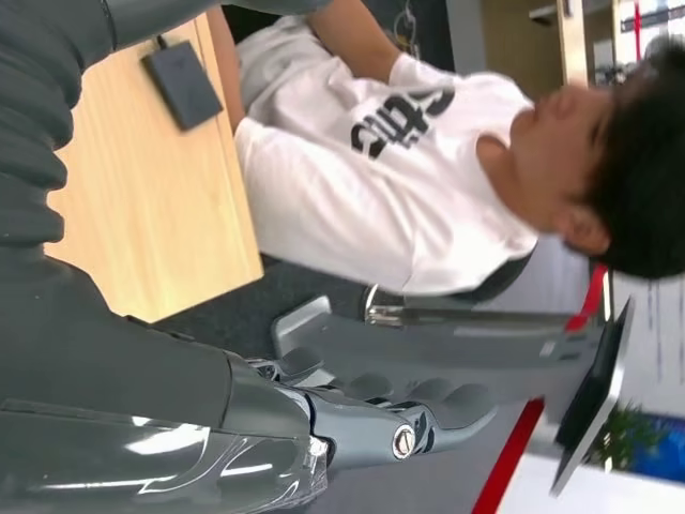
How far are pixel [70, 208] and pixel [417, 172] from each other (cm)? 40.1 centimetres.
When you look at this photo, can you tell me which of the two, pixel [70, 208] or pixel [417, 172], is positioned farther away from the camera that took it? Pixel [417, 172].
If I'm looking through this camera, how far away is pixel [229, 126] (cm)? 63.3 centimetres.
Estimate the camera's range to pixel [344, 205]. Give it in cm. 63.4 centimetres.
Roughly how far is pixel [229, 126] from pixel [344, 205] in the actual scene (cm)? 18.0 centimetres.
